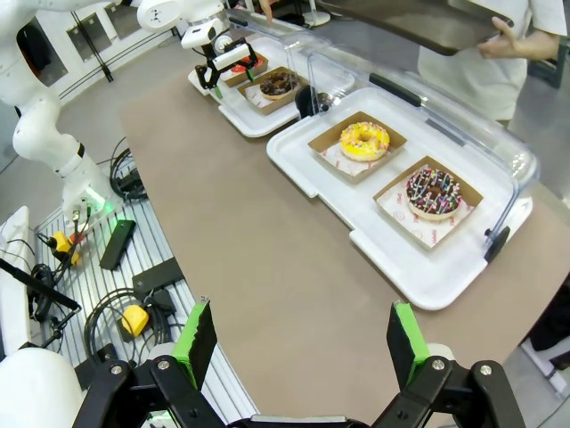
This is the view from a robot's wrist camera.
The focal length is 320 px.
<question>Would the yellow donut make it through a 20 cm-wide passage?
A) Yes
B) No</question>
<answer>A) Yes</answer>
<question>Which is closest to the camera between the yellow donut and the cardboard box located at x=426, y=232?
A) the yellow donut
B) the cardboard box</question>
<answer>B) the cardboard box</answer>
